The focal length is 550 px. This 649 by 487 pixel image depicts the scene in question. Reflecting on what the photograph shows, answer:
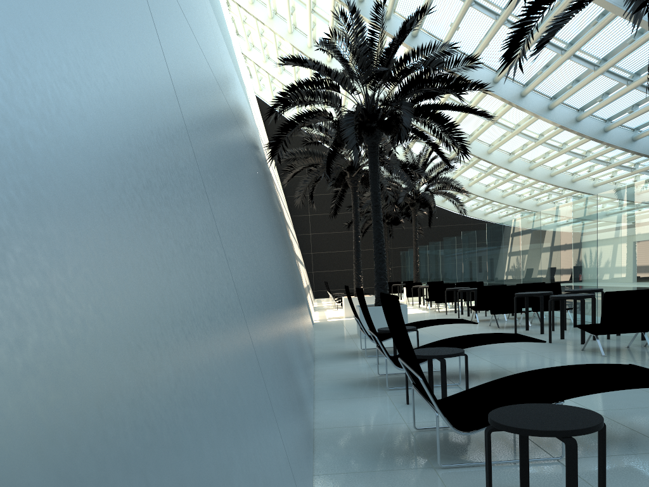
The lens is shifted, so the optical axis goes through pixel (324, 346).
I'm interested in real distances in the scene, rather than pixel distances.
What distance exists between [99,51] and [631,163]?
23.4 meters

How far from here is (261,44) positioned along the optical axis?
2626 centimetres

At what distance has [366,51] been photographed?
10.6 metres

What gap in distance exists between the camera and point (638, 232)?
9.89 m

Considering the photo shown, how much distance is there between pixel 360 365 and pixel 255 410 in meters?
5.93

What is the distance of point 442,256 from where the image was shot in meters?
25.0

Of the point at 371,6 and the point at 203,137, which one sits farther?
the point at 371,6

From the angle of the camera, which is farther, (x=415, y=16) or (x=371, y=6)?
(x=371, y=6)

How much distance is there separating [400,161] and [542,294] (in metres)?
8.95

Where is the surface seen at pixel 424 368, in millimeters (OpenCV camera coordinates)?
(1356, 295, 7506)

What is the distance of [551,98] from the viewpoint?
1735 centimetres

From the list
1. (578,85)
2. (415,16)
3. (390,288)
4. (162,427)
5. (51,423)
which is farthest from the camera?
(390,288)

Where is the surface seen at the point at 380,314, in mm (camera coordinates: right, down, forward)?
(1164, -668, 11469)

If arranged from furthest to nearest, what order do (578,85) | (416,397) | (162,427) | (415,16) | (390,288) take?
(390,288) > (578,85) > (415,16) > (416,397) > (162,427)

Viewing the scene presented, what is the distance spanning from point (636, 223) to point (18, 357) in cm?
1126

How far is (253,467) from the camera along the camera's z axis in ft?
6.02

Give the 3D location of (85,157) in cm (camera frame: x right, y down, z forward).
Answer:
(-47, -37, 110)

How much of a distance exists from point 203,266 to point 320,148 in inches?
1403

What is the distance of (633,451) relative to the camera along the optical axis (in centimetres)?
375

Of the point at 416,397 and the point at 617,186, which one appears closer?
the point at 416,397

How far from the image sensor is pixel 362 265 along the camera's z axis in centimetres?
3634

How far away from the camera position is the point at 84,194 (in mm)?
1032

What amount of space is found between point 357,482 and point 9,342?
3.02 meters
